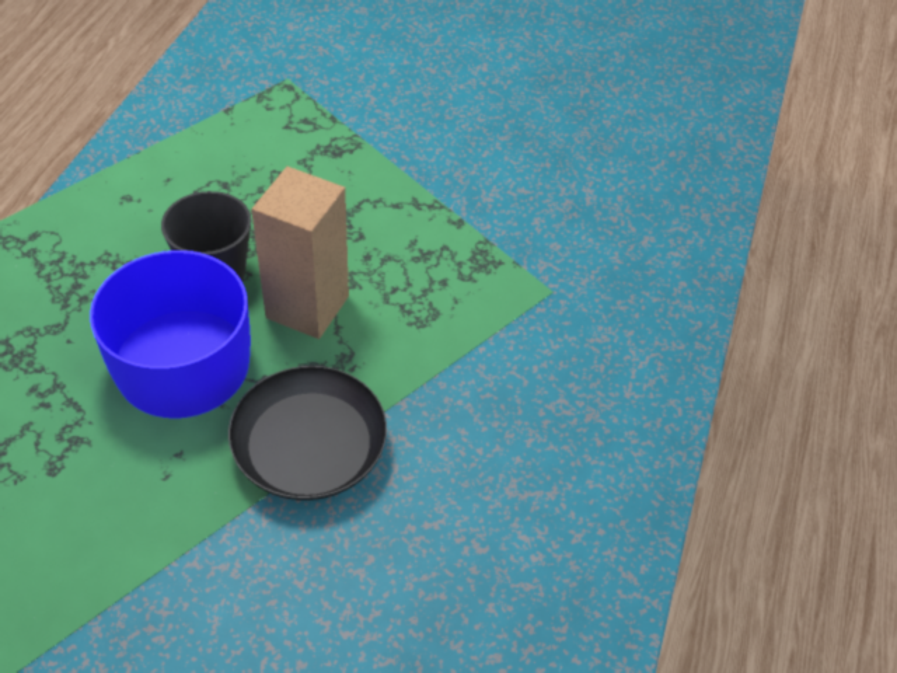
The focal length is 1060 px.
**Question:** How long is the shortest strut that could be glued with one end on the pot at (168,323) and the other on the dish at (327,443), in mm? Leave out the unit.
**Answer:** 18

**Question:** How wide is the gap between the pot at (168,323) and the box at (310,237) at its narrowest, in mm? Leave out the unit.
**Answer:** 25

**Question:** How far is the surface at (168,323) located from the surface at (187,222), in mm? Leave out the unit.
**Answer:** 105

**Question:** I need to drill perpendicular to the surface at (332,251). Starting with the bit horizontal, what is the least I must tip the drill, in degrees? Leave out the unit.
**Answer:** 0

